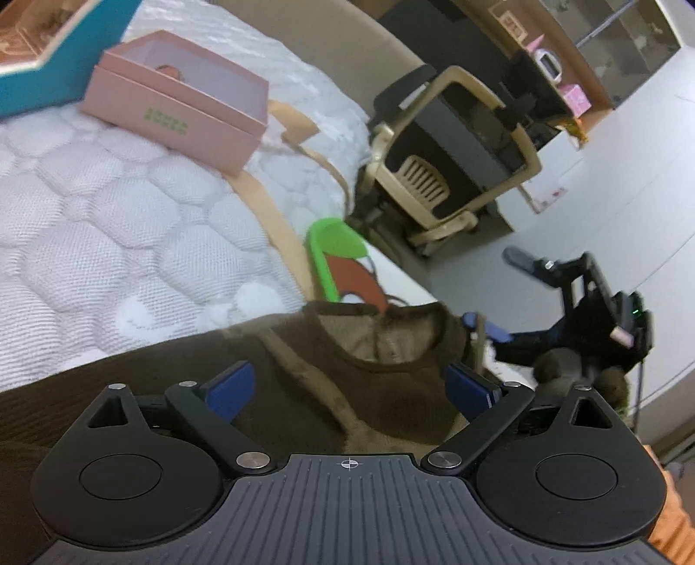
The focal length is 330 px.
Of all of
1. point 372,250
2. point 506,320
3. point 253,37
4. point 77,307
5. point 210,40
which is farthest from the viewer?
point 506,320

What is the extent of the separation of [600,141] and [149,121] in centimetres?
197.5

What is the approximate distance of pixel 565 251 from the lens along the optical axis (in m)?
1.17

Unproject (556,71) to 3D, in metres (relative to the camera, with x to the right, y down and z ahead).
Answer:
(1.206, -1.259, 1.278)

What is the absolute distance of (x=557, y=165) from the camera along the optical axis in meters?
1.37

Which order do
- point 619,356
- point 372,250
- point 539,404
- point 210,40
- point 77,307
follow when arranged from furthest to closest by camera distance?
1. point 210,40
2. point 372,250
3. point 619,356
4. point 77,307
5. point 539,404

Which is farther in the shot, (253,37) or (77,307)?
(253,37)

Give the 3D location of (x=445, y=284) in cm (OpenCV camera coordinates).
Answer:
(54.8, -2.7, 179.5)

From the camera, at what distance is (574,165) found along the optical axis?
1348mm

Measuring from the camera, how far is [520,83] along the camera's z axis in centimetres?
74.2

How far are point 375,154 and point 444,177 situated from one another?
25.1 cm

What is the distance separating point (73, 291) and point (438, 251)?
2.05 metres

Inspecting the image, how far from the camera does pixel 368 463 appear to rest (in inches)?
2.39

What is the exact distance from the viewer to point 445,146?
3.239 feet

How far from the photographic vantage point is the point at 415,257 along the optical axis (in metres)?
1.96

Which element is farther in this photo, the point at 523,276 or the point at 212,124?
the point at 523,276

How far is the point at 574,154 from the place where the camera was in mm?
1320

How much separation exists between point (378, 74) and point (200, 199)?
3.799 feet

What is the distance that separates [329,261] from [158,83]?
247 millimetres

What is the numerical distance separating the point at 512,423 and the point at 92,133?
0.35m

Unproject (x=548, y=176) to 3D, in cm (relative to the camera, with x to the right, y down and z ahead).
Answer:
(105.5, -59.3, 141.0)

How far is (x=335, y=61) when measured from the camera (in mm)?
1062

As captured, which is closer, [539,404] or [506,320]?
[539,404]
